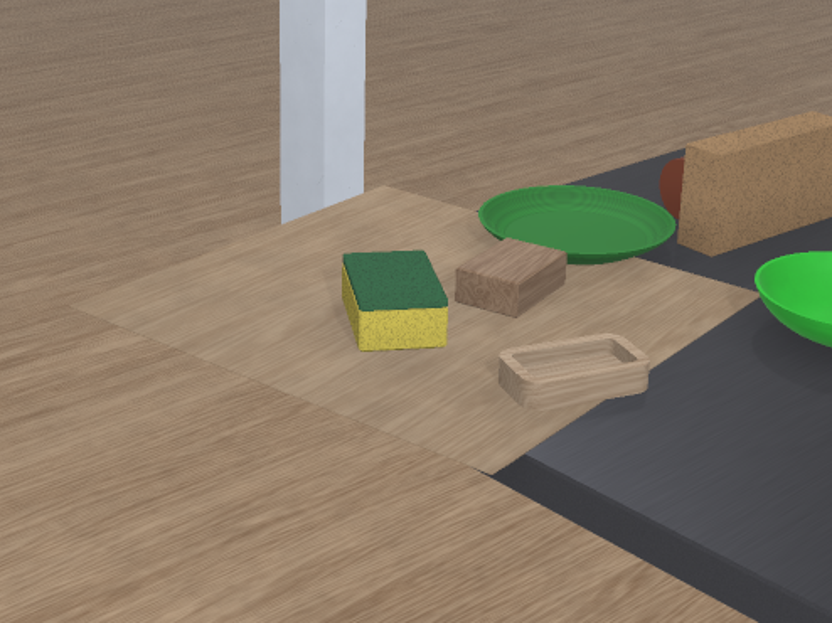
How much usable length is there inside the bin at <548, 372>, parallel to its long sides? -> 8 cm
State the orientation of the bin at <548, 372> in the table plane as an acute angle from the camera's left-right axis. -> 22°
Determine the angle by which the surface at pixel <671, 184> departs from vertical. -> 0°
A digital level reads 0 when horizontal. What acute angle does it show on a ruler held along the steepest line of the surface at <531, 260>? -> 0°
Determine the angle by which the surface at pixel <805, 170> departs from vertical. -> 0°
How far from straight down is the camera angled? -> 66°
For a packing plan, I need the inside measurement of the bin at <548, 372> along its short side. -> 4 cm
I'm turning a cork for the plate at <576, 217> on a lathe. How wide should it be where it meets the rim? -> 16 cm
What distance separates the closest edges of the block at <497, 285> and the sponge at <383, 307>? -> 2 cm
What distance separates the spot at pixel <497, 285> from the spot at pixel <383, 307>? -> 11 cm
